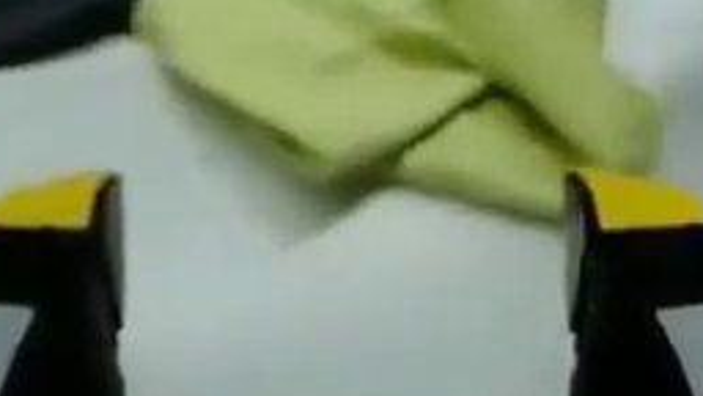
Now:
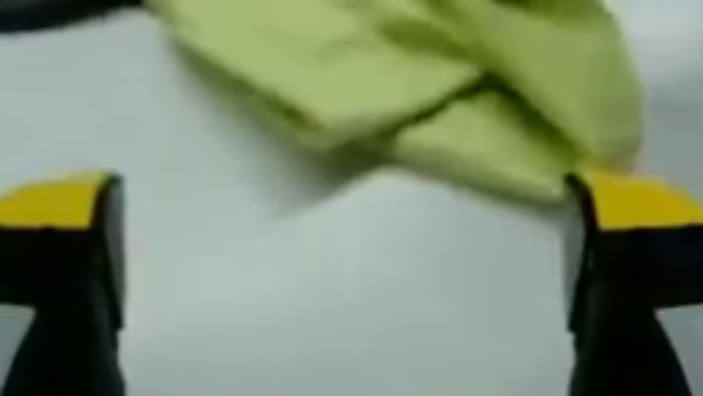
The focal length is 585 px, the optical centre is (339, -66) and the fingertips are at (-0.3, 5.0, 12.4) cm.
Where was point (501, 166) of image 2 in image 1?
[507, 179]
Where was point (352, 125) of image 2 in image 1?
[354, 150]
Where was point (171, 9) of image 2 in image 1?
[162, 34]
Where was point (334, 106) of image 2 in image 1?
[334, 131]
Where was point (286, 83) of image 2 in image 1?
[284, 108]
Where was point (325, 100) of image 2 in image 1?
[324, 124]
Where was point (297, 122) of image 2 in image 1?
[296, 151]
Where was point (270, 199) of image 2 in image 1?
[269, 229]
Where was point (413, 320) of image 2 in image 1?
[421, 345]
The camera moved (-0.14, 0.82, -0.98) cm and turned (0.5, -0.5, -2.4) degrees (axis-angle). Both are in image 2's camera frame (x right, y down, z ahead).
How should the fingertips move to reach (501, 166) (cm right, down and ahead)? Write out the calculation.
Same point in image 1: (507, 179)
Lens distortion: too large to triangulate
Depth by eye ≈ 21.9 cm
Right of the camera ≈ 6.6 cm
Down from the camera ≈ 9.5 cm
Offset = (right, down, depth) - fingertips = (6.6, 9.5, 21.9) - (-0.3, 5.0, 12.4) = (6.9, 4.5, 9.5) cm
Between the fingers? no
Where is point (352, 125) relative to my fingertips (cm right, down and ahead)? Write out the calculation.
Same point in image 1: (354, 150)
Lens distortion: too large to triangulate
Depth by eye ≈ 20.1 cm
Right of the camera ≈ 0.5 cm
Down from the camera ≈ 6.8 cm
Offset = (right, down, depth) - fingertips = (0.5, 6.8, 20.1) - (-0.3, 5.0, 12.4) = (0.8, 1.8, 7.7) cm
Between the fingers? no
